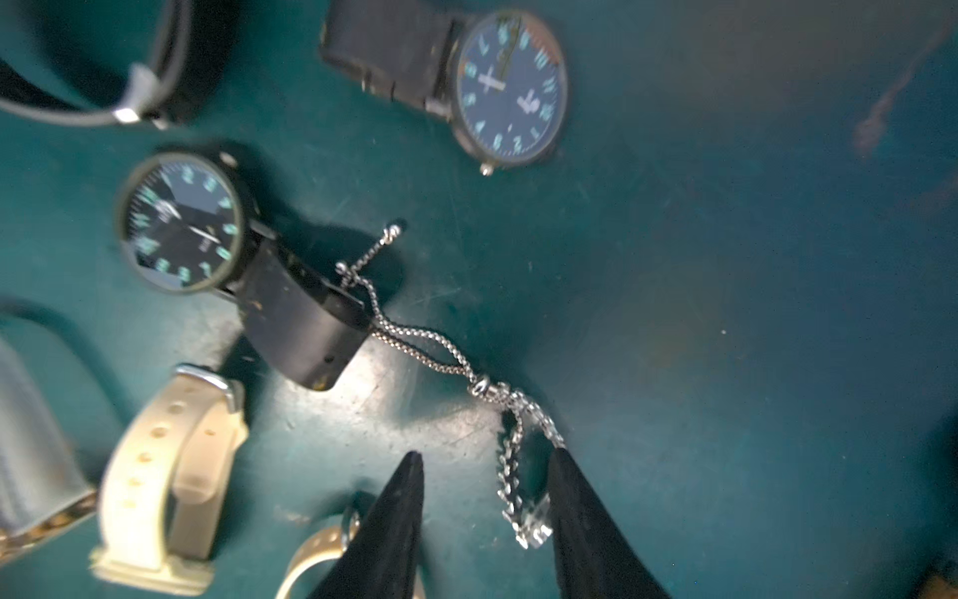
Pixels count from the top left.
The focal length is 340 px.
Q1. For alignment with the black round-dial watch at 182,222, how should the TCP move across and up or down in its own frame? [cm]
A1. left by 9.0 cm, then up by 5.9 cm

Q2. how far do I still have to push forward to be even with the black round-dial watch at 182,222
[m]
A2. 0.035 m

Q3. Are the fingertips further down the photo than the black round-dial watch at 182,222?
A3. yes

